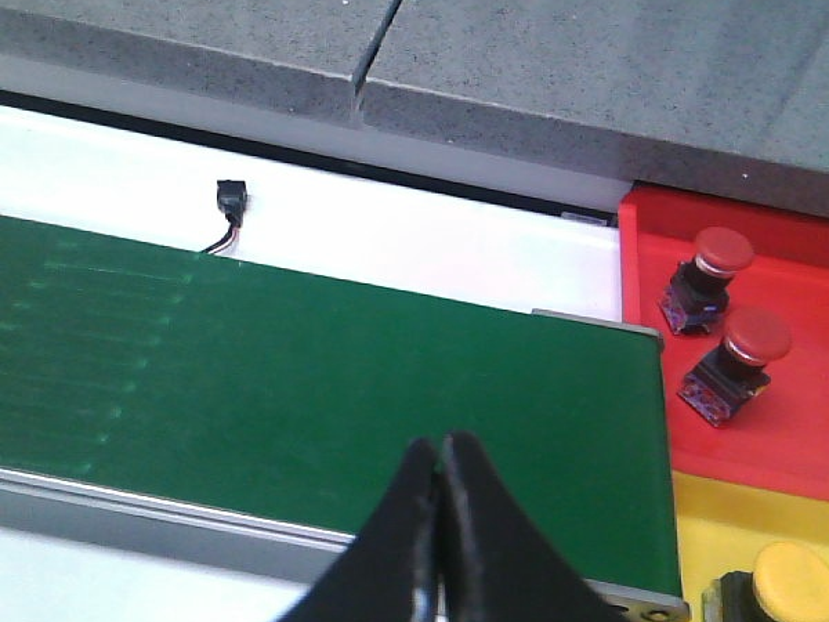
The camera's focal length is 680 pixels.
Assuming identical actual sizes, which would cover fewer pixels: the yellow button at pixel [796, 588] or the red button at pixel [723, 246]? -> the red button
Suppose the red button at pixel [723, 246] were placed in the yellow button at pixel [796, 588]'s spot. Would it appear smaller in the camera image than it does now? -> no
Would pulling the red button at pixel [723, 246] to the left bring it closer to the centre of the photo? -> yes
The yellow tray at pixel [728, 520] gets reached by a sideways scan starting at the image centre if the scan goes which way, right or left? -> right
